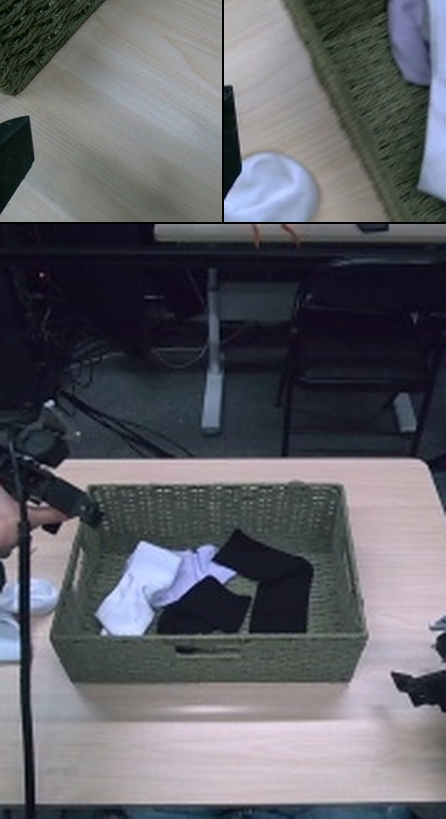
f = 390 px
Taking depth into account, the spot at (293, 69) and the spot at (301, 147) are 6.0 centimeters apart.
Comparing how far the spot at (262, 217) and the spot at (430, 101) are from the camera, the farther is the spot at (262, 217).
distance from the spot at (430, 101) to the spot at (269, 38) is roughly 13.5 centimeters
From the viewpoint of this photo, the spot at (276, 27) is 30.6 centimeters away.
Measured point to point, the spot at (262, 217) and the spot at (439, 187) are 13.4 centimeters apart.
